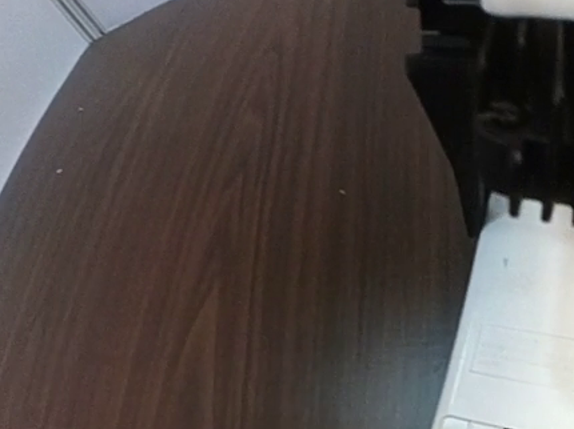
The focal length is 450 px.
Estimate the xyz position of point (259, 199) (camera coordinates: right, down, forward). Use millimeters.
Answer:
(-17, -10, 285)

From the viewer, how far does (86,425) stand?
0.251 m

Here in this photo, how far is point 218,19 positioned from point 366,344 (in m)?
0.423

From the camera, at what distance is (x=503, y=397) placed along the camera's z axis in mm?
127

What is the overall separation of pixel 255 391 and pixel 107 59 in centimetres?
55.6

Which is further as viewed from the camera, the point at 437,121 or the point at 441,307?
the point at 441,307

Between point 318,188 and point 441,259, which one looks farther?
point 318,188

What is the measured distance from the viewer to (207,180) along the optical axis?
321 mm

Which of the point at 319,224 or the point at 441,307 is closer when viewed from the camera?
the point at 441,307

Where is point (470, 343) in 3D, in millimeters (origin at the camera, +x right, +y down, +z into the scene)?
(63, 45, 142)

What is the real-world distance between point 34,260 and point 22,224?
83 millimetres

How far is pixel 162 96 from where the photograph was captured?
1.423 ft

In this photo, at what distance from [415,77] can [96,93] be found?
50.9 centimetres

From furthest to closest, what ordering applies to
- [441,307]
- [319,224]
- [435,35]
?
[319,224]
[441,307]
[435,35]

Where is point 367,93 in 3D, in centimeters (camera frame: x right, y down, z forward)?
(5.4, -8.3, 29.6)

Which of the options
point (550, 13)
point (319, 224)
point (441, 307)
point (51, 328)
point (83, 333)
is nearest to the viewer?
point (550, 13)

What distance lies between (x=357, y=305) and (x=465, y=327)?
7.3cm

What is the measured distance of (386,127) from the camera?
0.889 feet

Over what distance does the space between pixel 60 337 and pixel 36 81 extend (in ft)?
1.689

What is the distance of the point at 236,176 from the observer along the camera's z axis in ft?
1.008

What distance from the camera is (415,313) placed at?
0.646 feet

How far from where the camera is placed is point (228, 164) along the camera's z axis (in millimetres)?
319

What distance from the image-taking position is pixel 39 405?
28.1cm
